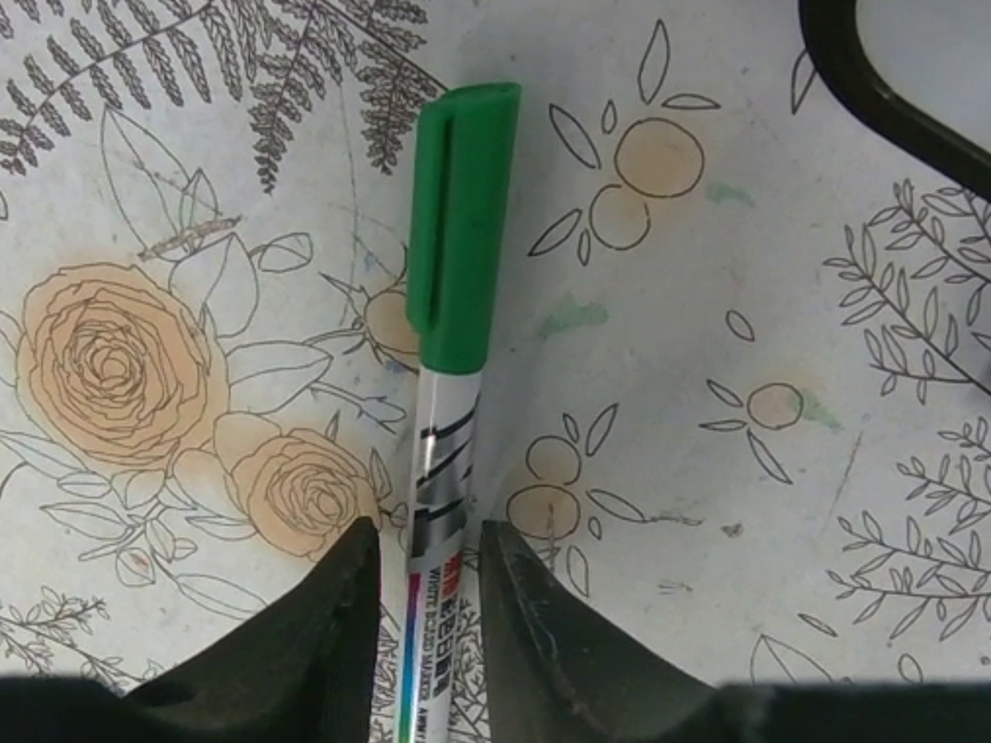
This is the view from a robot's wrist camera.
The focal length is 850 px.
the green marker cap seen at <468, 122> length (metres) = 0.041
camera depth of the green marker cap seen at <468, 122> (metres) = 0.114
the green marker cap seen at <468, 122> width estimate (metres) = 0.013
